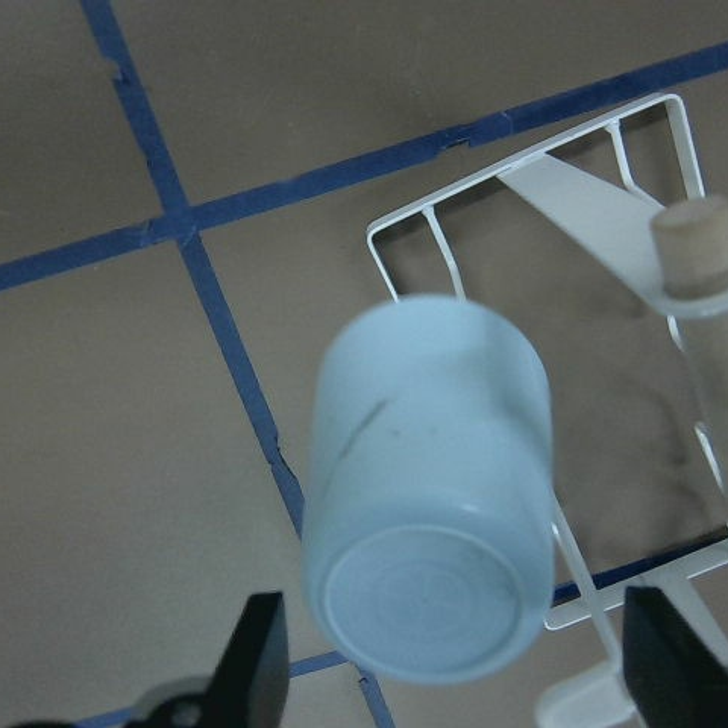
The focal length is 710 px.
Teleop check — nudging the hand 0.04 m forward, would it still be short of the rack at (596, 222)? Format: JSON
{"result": false}
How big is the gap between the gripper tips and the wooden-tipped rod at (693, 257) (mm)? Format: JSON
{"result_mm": 94}
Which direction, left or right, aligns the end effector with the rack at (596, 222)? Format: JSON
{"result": "right"}
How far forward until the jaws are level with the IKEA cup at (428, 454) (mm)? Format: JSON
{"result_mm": 8}
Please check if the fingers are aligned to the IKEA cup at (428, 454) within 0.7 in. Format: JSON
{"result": false}
